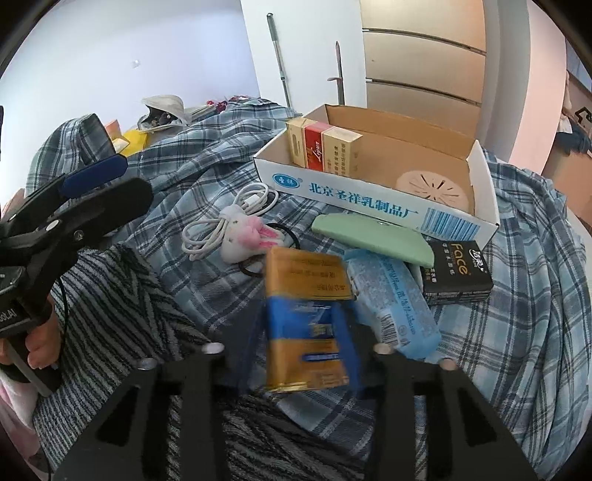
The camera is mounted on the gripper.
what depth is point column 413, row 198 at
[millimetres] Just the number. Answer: 158
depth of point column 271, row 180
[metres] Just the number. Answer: 0.23
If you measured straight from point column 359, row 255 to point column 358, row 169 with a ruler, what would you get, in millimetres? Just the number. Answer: 140
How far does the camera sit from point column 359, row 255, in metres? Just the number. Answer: 0.15
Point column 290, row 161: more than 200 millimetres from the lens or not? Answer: yes
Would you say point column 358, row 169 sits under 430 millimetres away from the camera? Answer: yes
